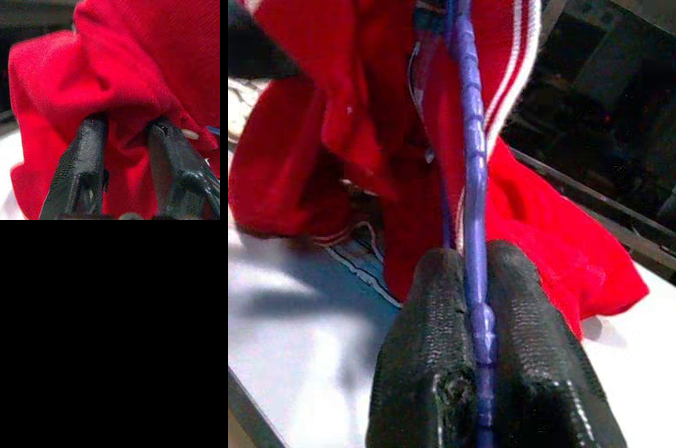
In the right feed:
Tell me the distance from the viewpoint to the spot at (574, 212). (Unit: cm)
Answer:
About 32 centimeters.
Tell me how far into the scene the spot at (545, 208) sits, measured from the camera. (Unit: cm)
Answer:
About 29 centimeters.
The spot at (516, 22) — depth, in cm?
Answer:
About 10 centimeters.
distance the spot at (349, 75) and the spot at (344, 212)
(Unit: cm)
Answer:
About 13 centimeters.
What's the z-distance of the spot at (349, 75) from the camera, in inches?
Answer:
About 6 inches.
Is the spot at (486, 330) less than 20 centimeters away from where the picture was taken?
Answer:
Yes.
